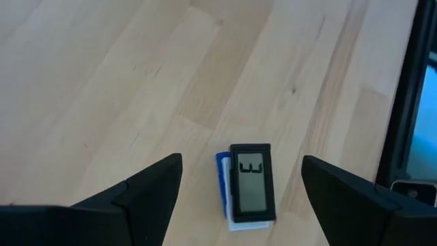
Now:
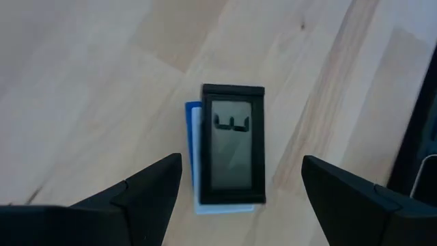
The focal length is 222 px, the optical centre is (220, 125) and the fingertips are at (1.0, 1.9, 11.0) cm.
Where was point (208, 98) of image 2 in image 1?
[235, 152]
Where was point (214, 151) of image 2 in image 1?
[241, 187]
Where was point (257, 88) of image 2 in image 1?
[266, 144]
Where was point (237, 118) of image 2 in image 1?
[254, 164]
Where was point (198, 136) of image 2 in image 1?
[229, 177]
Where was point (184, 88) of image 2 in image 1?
[213, 142]
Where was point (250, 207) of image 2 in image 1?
[266, 224]
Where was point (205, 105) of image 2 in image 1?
[234, 157]
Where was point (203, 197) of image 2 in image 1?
[235, 218]
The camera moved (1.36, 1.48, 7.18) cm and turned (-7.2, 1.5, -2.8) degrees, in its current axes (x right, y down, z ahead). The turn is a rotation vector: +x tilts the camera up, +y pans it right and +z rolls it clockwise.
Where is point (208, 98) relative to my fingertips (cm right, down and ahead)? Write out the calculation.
Match in image 1: (235, 152)
Lens distortion: small
With the camera's turn undone = (235, 152) rotated by (7.2, -1.5, 2.8) degrees = (228, 125)
Disparity in y = 125 - 98 = 27 px
Pixels from centre = 125 - 125 = 0 px
Depth = (focal length * move down - pixels from centre * move ahead) / disparity = (222 * 1.48 - 0 * 7.18) / 27 = (328.56 - 0) / 27 = 328.56 / 27 = 12.2 cm
Right of the camera = (x - centre x) * depth / focal length = (208 - 220) * 12.2 / 222 = -0.7 cm
Down from the camera = (y - centre y) * depth / focal length = (98 - 125) * 12.2 / 222 = -1.5 cm
From the fingertips = (right, down, depth) - fingertips = (-0.7, -1.5, 12.2) - (1.0, 1.9, 11.0) = (-1.7, -3.4, 1.2) cm
Would closing now pinch that exact spot? no
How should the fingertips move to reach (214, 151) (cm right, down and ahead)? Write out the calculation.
Match in image 1: (241, 187)
Lens distortion: small
With the camera's turn undone = (241, 187) rotated by (7.2, -1.5, 2.8) degrees = (232, 158)
Disparity in x = 232 - 214 = 18 px
Pixels from centre = 232 - 220 = 12 px
Depth = (focal length * move right - pixels from centre * move ahead) / disparity = (222 * 1.36 - 12 * 7.18) / 18 = (301.92 - 86.16) / 18 = 215.76 / 18 = 12.0 cm
Right of the camera = (x - centre x) * depth / focal length = (214 - 220) * 12.0 / 222 = -0.3 cm
Down from the camera = (y - centre y) * depth / focal length = (151 - 125) * 12.0 / 222 = 1.4 cm
From the fingertips = (right, down, depth) - fingertips = (-0.3, 1.4, 12.0) - (1.0, 1.9, 11.0) = (-1.3, -0.5, 1.0) cm
Would closing now pinch that exact spot? maybe
